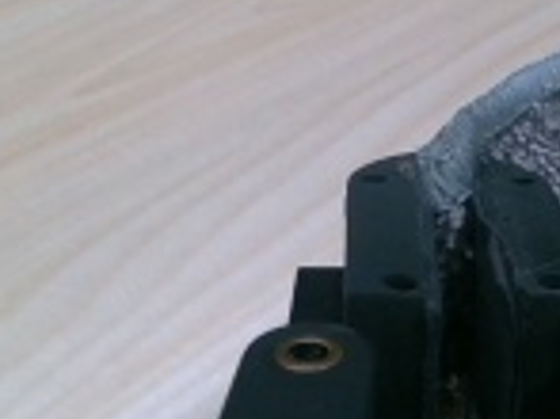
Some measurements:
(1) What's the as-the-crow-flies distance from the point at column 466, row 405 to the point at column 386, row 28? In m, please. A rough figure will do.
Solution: approx. 0.22 m
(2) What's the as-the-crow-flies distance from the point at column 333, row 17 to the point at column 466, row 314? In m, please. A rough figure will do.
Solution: approx. 0.23 m
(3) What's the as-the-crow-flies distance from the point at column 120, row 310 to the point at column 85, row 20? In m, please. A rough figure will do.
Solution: approx. 0.13 m
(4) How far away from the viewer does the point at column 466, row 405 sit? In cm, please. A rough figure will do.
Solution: approx. 9 cm
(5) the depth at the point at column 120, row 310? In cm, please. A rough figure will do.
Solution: approx. 22 cm
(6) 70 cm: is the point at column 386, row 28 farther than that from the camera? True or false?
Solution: false
